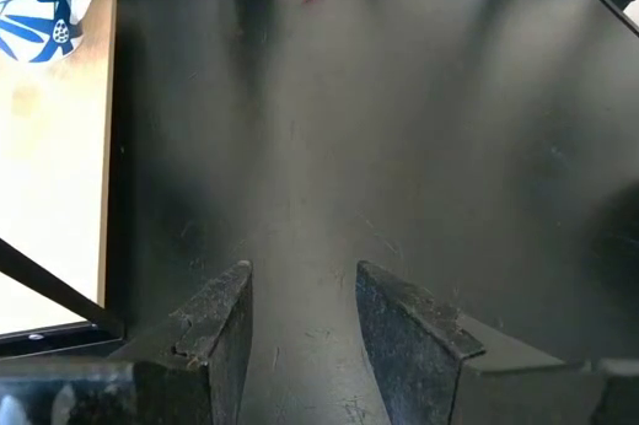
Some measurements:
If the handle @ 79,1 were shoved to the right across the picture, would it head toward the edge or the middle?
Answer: the middle
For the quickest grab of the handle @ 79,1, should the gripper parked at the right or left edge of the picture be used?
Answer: left
